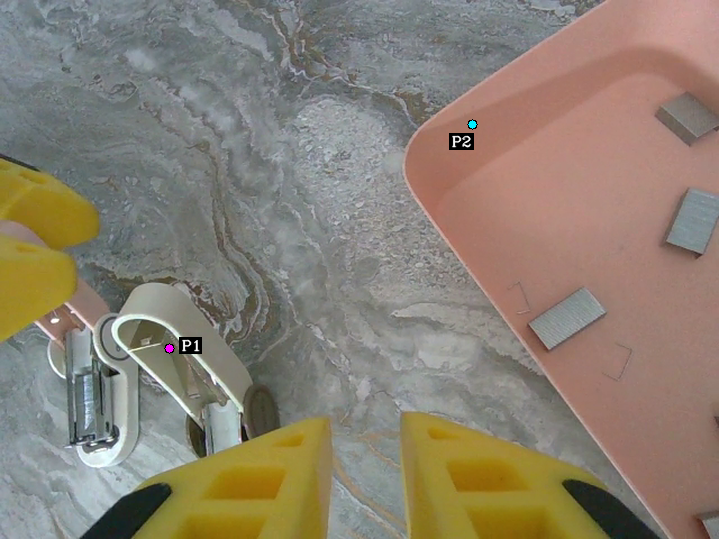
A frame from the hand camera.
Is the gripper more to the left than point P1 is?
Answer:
no
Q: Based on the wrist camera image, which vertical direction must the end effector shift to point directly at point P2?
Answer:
Needs to go up.
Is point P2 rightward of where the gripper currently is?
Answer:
yes
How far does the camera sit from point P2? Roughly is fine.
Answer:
Somewhere near 171 mm.
